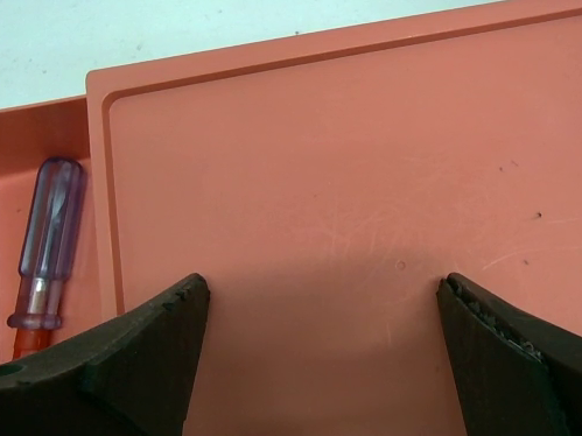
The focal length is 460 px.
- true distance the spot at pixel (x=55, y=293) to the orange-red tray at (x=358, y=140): 157 mm.
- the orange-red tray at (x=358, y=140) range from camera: 158 mm.
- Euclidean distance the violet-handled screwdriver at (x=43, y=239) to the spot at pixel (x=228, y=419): 133 mm.
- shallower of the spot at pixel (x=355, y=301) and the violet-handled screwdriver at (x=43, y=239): The spot at pixel (x=355, y=301).
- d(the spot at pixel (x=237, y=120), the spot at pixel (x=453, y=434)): 124 mm.
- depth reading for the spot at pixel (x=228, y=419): 144 mm.
